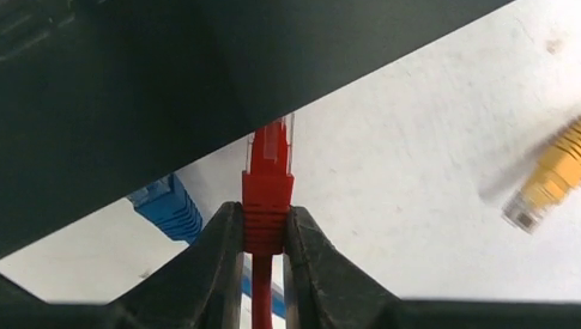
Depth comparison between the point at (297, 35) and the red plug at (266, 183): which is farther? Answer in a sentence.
Of the point at (297, 35) and the red plug at (266, 183), the camera is farther from the red plug at (266, 183).
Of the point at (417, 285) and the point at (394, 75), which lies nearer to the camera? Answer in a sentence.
For the point at (417, 285) versus the point at (394, 75), closer to the camera is the point at (394, 75).
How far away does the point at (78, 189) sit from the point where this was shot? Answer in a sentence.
The distance from the camera to the point at (78, 189) comes out to 12.3 centimeters.
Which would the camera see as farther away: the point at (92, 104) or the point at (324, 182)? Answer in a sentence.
Given the point at (92, 104) and the point at (324, 182), the farther one from the lens is the point at (324, 182).
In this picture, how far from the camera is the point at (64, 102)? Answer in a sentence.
The distance from the camera to the point at (64, 102) comes out to 10.6 centimeters.
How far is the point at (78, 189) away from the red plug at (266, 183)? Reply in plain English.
Straight-line distance, the point at (78, 189) to the red plug at (266, 183): 4.6 centimeters.
